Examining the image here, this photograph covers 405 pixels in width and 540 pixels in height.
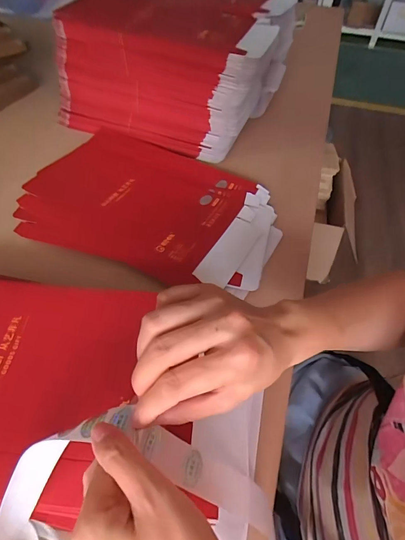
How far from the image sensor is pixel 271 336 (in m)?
0.225

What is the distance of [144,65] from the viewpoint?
499 mm

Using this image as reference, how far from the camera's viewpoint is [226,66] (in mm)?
462

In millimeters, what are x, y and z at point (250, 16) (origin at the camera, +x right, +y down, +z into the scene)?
(85, -447, 562)

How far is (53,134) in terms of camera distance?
64.1 cm

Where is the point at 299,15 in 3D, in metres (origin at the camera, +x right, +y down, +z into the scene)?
(0.360, -0.949, 1.188)

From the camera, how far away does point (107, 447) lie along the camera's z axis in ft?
0.603

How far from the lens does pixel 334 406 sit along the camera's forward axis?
462 mm

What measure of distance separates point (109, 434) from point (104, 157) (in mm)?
473

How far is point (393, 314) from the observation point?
0.323 m

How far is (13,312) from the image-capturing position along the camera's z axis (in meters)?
0.325

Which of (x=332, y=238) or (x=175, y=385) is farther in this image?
(x=332, y=238)

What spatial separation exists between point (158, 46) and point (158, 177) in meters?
0.186

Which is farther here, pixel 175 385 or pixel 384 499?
pixel 384 499

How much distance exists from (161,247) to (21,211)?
0.220 meters

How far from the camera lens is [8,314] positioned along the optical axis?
0.324m

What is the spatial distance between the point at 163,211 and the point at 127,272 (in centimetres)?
12.0

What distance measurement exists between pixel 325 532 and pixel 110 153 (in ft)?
1.939

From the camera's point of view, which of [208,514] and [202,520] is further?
[208,514]

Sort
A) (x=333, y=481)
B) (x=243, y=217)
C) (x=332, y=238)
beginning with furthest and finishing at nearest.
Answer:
(x=332, y=238) > (x=243, y=217) > (x=333, y=481)

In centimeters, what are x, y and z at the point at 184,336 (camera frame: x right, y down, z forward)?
(-1.0, 3.8, 18.8)

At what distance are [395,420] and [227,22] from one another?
2.104 ft

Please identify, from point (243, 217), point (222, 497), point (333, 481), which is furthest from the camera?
point (243, 217)
